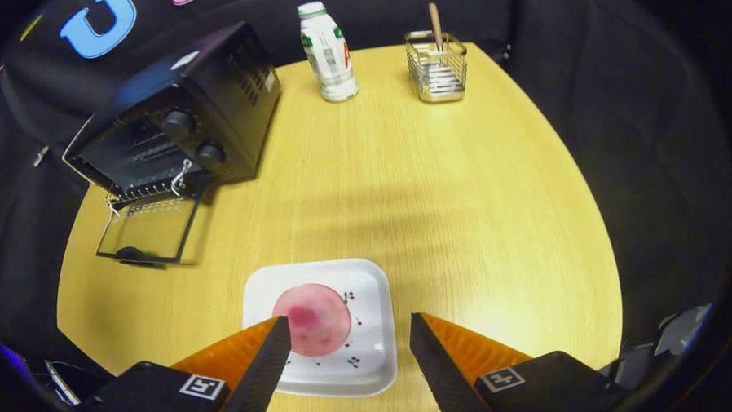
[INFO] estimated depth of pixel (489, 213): 27 cm
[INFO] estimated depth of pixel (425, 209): 29 cm
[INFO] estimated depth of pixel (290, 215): 32 cm
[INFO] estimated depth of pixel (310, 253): 28 cm
